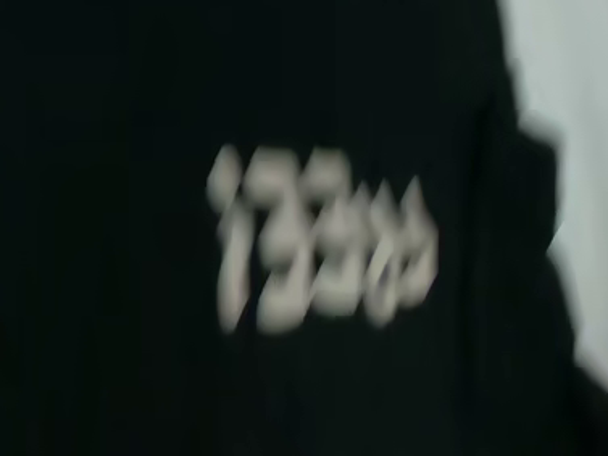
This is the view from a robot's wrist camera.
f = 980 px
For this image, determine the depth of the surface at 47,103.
0.244 m
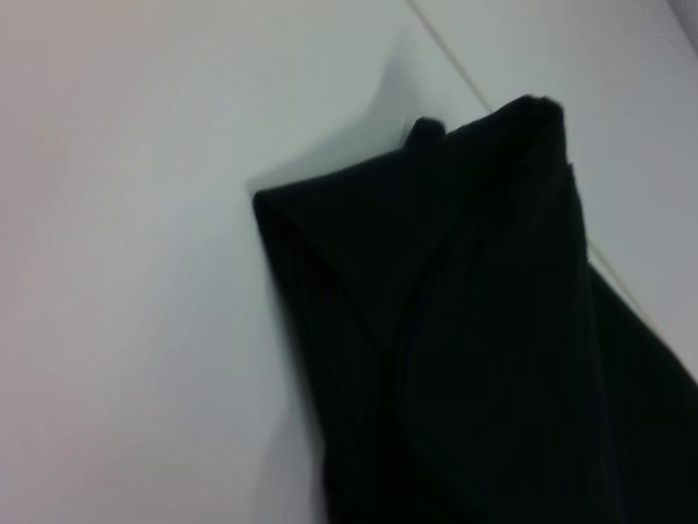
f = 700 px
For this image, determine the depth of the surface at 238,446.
0.169 m
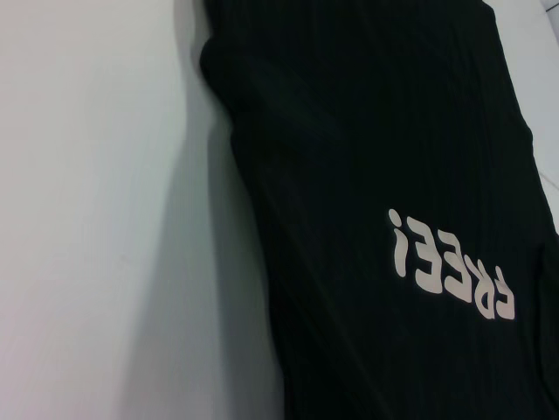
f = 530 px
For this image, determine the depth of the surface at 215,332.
0.220 m
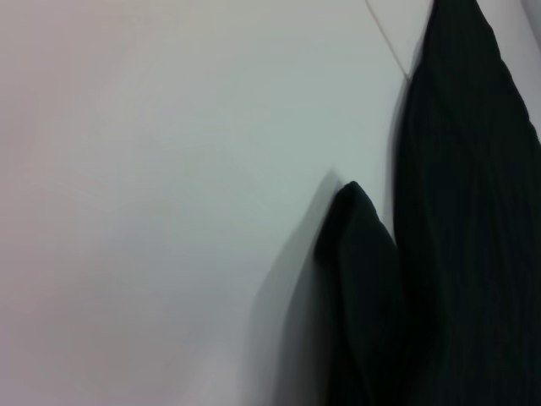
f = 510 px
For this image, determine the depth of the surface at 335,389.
0.219 m
